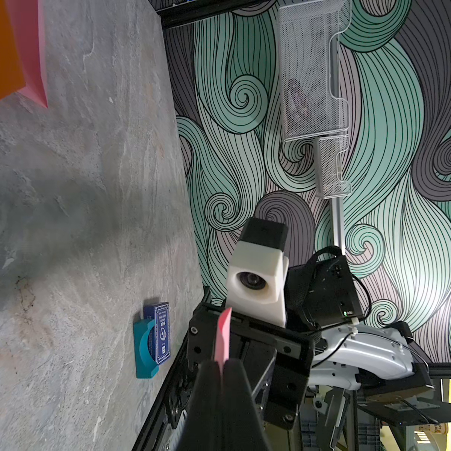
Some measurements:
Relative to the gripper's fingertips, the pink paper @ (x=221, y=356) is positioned 0.0 centimeters right, 0.4 centimeters up and 0.4 centimeters forward.
